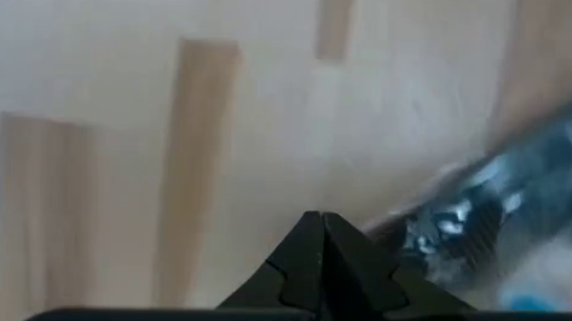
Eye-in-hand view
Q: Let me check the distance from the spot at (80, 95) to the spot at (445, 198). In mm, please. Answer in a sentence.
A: The vector from the spot at (80, 95) to the spot at (445, 198) has a length of 91 mm.
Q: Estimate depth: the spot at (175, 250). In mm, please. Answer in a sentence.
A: In camera coordinates, the spot at (175, 250) has a depth of 96 mm.
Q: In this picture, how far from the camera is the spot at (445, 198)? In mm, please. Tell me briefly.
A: The depth of the spot at (445, 198) is 98 mm.
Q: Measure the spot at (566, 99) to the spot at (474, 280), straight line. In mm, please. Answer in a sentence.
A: The vector from the spot at (566, 99) to the spot at (474, 280) has a length of 51 mm.
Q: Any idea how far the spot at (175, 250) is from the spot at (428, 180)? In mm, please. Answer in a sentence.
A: The real-world distance between the spot at (175, 250) and the spot at (428, 180) is approximately 65 mm.
